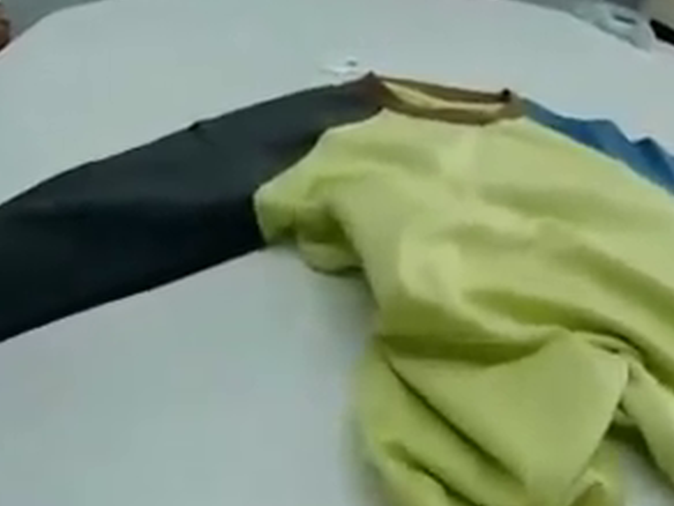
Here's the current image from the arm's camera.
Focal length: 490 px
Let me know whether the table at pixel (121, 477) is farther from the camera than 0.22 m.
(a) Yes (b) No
b
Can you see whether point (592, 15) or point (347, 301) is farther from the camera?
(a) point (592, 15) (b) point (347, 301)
a
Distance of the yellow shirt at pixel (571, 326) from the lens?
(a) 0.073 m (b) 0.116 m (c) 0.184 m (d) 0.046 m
c
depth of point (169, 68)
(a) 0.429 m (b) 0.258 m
a
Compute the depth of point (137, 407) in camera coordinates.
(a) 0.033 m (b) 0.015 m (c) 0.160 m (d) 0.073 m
c
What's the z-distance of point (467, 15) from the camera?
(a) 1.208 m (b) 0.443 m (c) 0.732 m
c
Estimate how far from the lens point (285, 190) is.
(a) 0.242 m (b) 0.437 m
a
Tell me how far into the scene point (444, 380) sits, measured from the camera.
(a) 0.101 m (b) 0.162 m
b
